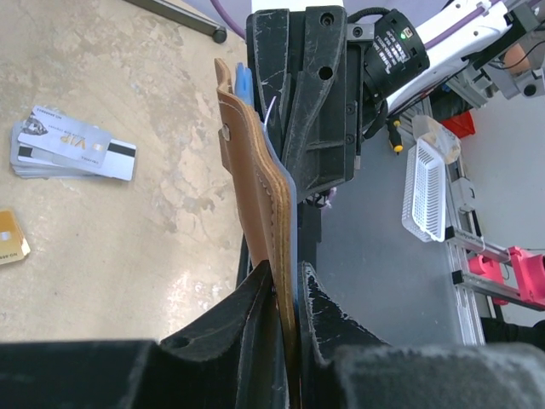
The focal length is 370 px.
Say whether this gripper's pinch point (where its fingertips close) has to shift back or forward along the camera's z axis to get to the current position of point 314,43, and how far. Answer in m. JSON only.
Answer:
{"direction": "forward", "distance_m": 0.052}

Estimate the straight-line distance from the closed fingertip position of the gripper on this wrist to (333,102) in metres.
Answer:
0.111

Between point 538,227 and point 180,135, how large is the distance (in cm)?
251.1

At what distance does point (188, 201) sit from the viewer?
533 millimetres

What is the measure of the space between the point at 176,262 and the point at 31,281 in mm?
153

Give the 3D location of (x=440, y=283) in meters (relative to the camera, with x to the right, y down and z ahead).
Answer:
(0.371, 0.174, 0.772)

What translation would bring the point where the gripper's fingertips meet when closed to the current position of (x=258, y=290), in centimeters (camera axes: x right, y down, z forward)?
(-0.9, -0.1, -4.2)

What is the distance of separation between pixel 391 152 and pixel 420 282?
32.4 centimetres

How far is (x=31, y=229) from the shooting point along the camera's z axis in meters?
0.415

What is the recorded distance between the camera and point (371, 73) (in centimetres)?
28.0

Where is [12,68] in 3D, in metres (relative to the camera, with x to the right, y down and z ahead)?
(-0.317, -0.166, 0.476)

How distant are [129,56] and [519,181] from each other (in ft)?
8.771

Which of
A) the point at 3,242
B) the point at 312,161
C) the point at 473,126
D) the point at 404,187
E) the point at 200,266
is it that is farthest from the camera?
the point at 473,126

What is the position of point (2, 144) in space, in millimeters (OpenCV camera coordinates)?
(-301, -67, 435)

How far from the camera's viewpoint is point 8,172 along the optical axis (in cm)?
42.6

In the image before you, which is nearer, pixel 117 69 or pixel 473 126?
pixel 117 69

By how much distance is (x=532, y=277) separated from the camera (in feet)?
2.956

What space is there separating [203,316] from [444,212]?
833mm

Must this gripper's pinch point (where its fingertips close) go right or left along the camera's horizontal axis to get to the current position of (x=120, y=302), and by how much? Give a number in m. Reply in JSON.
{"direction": "left", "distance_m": 0.178}

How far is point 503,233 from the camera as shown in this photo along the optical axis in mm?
2398

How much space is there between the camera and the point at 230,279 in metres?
0.518

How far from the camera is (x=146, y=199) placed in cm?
50.0

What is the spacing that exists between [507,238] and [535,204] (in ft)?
0.931

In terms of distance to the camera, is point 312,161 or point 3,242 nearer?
point 312,161

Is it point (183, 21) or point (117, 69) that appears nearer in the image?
point (117, 69)

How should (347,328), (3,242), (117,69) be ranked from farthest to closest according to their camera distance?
(117,69), (3,242), (347,328)

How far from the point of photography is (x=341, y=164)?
8.72 inches
